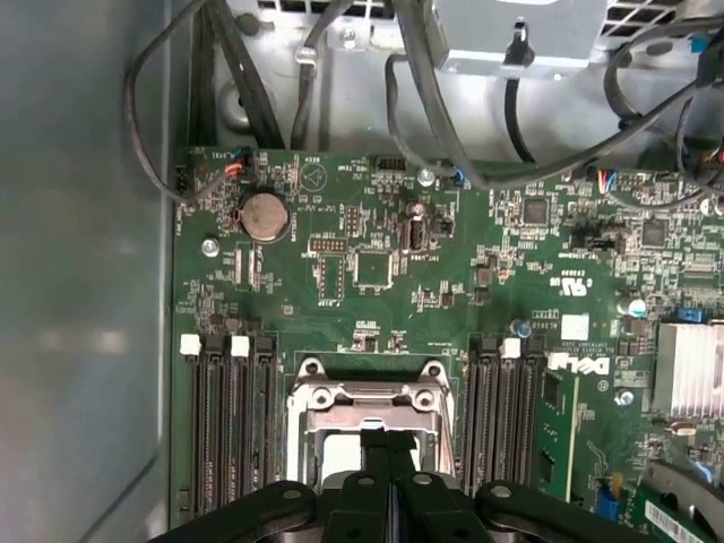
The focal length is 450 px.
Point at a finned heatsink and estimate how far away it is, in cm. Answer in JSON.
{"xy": [690, 369], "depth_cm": 20.4}
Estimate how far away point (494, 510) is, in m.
0.102
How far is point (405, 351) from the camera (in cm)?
20.8
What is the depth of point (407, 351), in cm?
20.8
